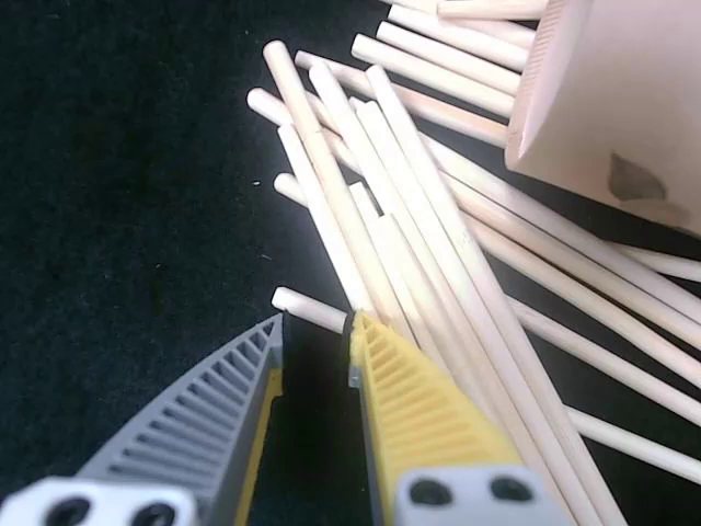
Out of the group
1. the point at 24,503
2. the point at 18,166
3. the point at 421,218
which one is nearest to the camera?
the point at 24,503

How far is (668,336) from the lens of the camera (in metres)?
0.146

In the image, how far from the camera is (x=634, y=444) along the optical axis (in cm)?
13.6

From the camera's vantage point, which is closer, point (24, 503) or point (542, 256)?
point (24, 503)

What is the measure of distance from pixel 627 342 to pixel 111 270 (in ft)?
0.514

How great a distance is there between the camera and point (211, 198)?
16.0 cm

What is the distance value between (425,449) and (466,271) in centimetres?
6.2

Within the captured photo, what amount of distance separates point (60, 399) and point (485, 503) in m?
0.137

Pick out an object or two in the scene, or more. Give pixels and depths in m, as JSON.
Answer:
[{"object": "chopsticks", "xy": [416, 219], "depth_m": 0.142}]

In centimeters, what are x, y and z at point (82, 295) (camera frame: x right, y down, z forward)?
(-8.1, 1.2, 15.8)

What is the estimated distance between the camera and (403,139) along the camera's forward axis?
0.145 metres

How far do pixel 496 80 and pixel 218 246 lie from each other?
4.00 inches

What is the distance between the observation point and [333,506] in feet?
0.491

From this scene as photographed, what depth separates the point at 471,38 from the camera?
158 millimetres

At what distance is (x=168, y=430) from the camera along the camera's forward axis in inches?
3.56

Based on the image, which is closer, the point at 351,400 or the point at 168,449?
the point at 168,449

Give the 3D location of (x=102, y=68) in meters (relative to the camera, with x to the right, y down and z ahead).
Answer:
(-0.077, -0.062, 0.164)

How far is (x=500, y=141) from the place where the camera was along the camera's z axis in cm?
15.6
